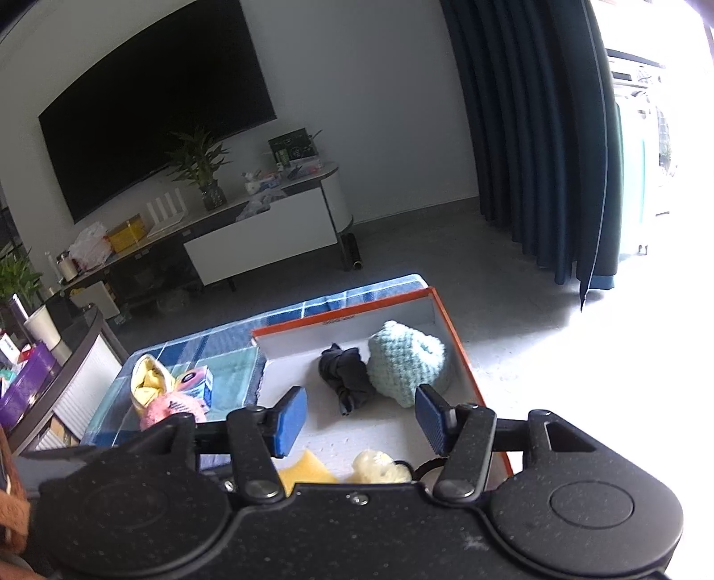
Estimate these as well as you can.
What's the as-the-crow-flies distance from the orange-rimmed box at column 464, row 357 to the side shelf at column 88, row 378?
=> Approximately 838 mm.
camera distance: the orange-rimmed box at column 464, row 357 less than the pale yellow scrunchie at column 379, row 466?
=> Nope.
I need to know which of the TV bench at column 259, row 232 and the side shelf at column 88, row 378 is farther from the camera.
=> The TV bench.
What's the distance to the yellow sponge at column 304, row 471 from the camera position?
=> Approximately 240 mm.
